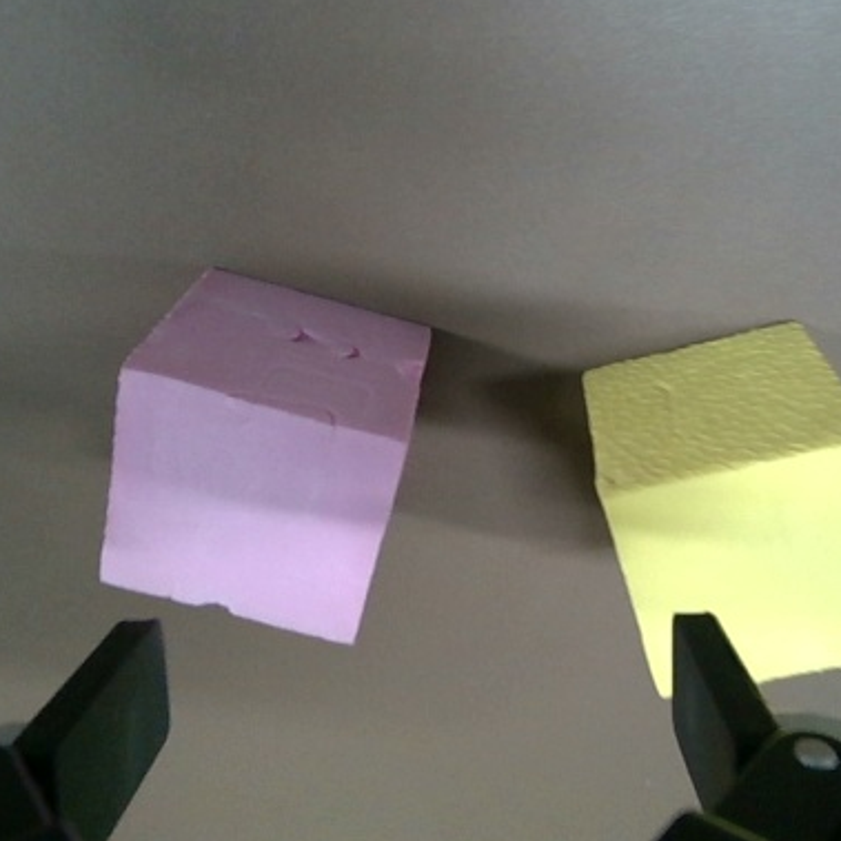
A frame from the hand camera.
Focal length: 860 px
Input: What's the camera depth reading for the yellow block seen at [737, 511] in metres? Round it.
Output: 0.19 m.
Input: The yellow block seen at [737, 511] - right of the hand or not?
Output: Yes.
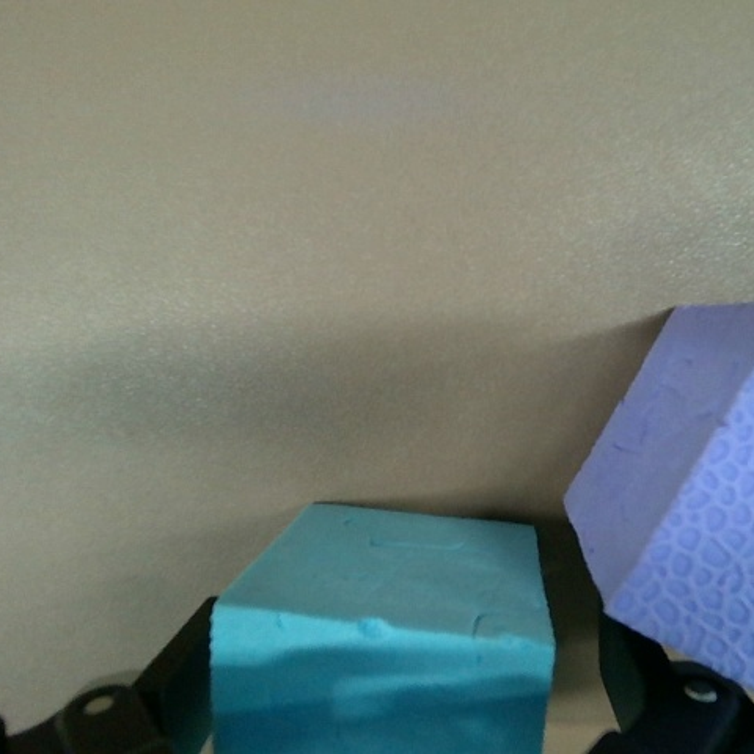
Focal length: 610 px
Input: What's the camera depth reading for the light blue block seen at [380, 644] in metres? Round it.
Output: 0.10 m.
